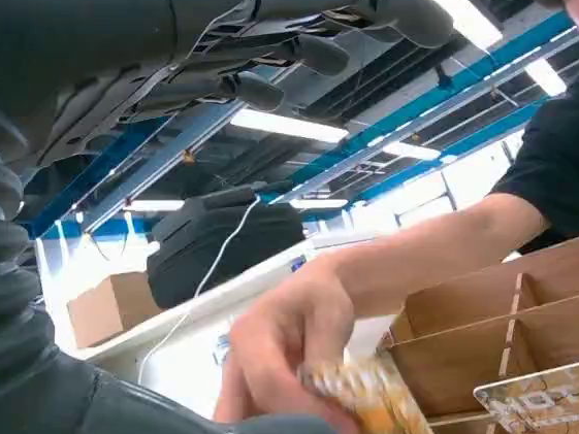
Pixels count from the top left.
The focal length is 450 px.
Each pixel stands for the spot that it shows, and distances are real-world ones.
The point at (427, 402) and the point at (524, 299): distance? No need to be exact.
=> Roughly 9 cm.
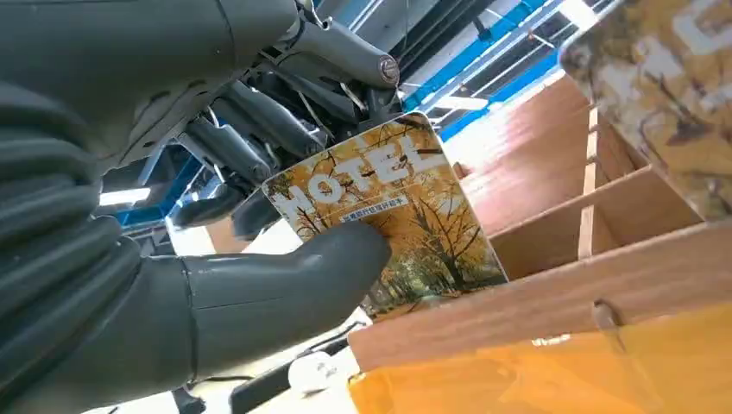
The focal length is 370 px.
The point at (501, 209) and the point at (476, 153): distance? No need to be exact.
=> Roughly 6 cm.
